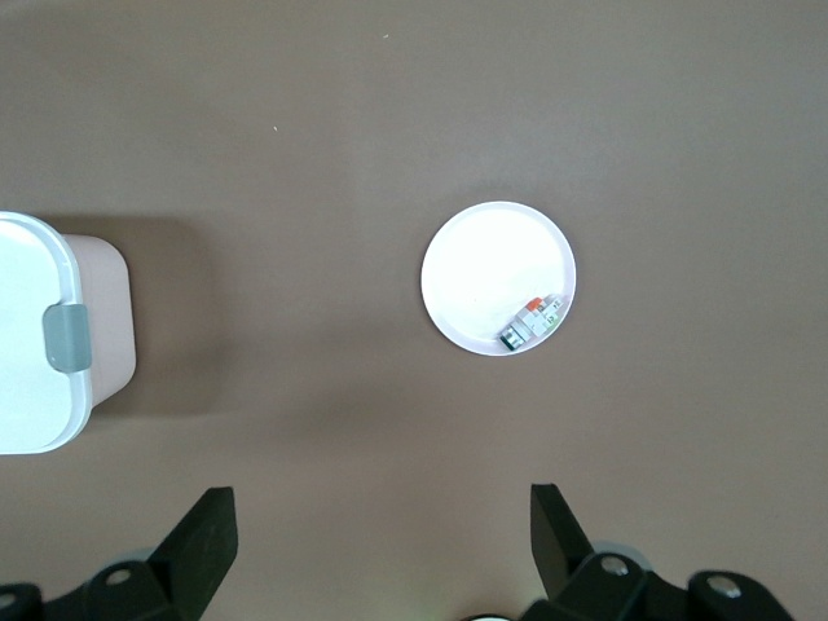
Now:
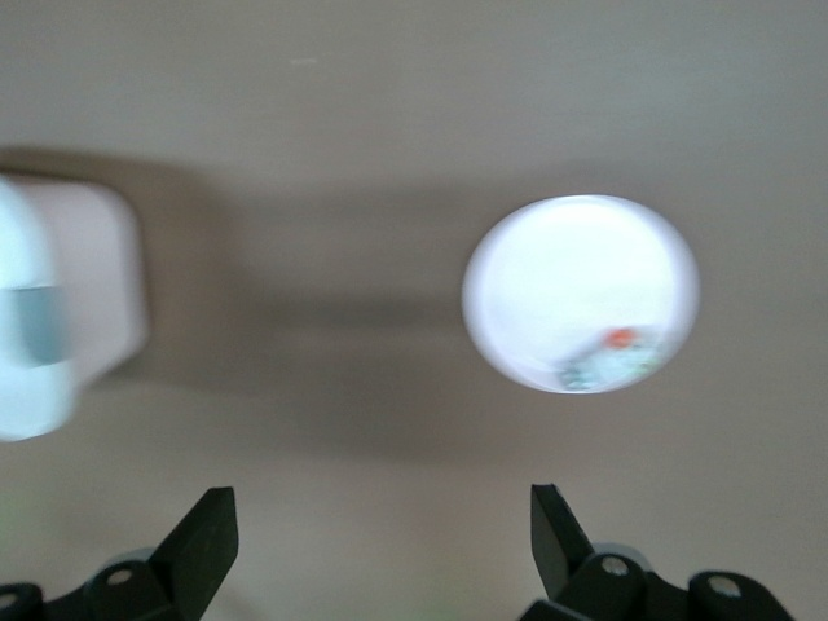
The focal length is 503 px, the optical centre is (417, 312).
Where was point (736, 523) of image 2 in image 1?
[651, 448]
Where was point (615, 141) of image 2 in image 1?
[506, 166]
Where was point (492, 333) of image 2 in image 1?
[440, 318]
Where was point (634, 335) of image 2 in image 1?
[543, 302]
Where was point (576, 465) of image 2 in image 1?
[522, 422]
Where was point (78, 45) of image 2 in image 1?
[84, 131]
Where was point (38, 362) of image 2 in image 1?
[67, 370]
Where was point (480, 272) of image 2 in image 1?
[424, 271]
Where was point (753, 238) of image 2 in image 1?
[611, 222]
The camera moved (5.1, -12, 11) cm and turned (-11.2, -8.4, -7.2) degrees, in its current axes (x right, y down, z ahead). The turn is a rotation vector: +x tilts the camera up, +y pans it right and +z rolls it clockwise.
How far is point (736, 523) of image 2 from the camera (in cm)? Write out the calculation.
Same point in image 1: (651, 448)
Lens distortion: small
Corrected for the turn = (651, 448) rotated by (11.2, 8.4, 7.2) degrees = (722, 387)
Disparity in y = 387 - 523 = -136 px
Pixels from centre = 387 - 312 = 75 px
Depth = (focal length * move down - pixels from centre * move ahead) / disparity = (503 * (-12) - 75 * 11) / (-136) = (-6036 - 825) / (-136) = -6861 / (-136) = 50.4 cm
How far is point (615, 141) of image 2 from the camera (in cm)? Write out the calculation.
Same point in image 1: (506, 166)
Lens distortion: small
Corrected for the turn = (506, 166) rotated by (11.2, 8.4, 7.2) degrees = (622, 62)
Disparity in y = 62 - 141 = -79 px
Pixels from centre = 62 - 312 = -250 px
Depth = (focal length * move down - pixels from centre * move ahead) / disparity = (503 * (-12) - (-250) * 11) / (-79) = (-6036 - (-2750)) / (-79) = -3286 / (-79) = 41.6 cm
